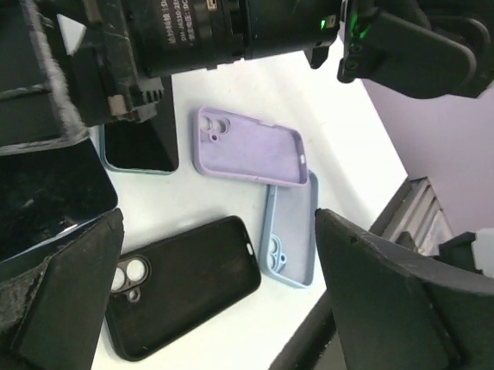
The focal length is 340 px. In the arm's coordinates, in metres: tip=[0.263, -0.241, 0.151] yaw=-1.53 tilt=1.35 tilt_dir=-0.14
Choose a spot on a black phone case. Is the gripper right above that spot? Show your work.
Black phone case: pixel (203, 268)
Going straight down, the gripper lands at: (105, 254)
Gap right in the image ~ 0.089 m
Gap up in the image ~ -0.004 m
Image right, in the arm's axes = (cos(yaw), sin(yaw)) = (cos(-1.53), sin(-1.53)) = (0.041, -0.999)
Image up, in the arm's axes = (-sin(yaw), cos(yaw)) = (0.999, 0.041)
Move = gap right * image right + gap up * image up = 0.089 * (0.041, -0.999) + (-0.004) * (0.999, 0.041) = (0.000, -0.089) m
New position = tip + move = (0.263, -0.241) + (0.000, -0.089) = (0.263, -0.330) m
Distance to move = sqrt(0.000**2 + (-0.089)**2) = 0.089 m
Lined up (within 0.02 m)? 0.089 >= 0.02, so no
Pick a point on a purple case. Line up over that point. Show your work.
Purple case: pixel (236, 147)
Going straight down, the gripper lands at: (105, 254)
Gap right in the image ~ 0.126 m
Gap up in the image ~ 0.127 m
Image right, in the arm's axes = (cos(yaw), sin(yaw)) = (cos(-1.53), sin(-1.53)) = (0.041, -0.999)
Image up, in the arm's axes = (-sin(yaw), cos(yaw)) = (0.999, 0.041)
Move = gap right * image right + gap up * image up = 0.126 * (0.041, -0.999) + 0.127 * (0.999, 0.041) = (0.132, -0.121) m
New position = tip + move = (0.263, -0.241) + (0.132, -0.121) = (0.395, -0.362) m
Distance to move = sqrt(0.132**2 + (-0.121)**2) = 0.179 m
Already lined up (within 0.02 m)? 0.179 >= 0.02, so no
